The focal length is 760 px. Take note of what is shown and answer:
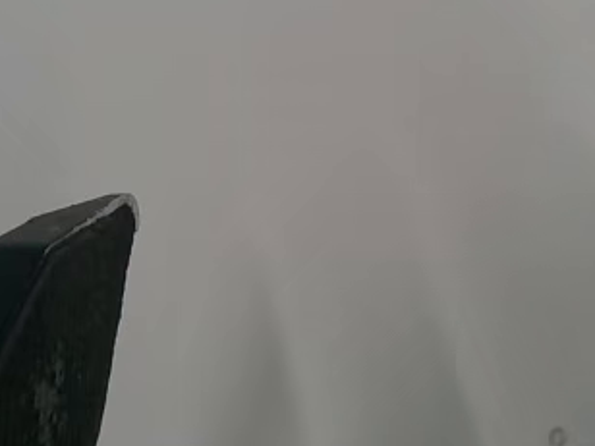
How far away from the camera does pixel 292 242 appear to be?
16.6cm

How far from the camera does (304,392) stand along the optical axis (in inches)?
6.04

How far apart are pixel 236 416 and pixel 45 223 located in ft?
0.26

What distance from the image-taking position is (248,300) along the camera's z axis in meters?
0.16

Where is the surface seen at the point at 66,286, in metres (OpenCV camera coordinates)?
(-0.023, 0.006, 0.077)

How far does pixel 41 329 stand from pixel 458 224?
0.11m

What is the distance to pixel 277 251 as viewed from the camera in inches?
6.52

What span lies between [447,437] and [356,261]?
0.04 metres

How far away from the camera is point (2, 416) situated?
0.06 metres

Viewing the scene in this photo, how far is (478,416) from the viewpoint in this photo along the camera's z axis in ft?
0.48

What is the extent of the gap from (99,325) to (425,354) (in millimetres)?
82

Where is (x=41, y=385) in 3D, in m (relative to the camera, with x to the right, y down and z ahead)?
(-0.023, 0.014, 0.071)

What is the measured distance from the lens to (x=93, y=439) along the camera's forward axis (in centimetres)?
8.6

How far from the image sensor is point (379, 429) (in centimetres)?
14.9

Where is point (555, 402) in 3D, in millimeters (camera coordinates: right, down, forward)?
(48, 33, 144)

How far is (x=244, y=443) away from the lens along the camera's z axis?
0.15 metres
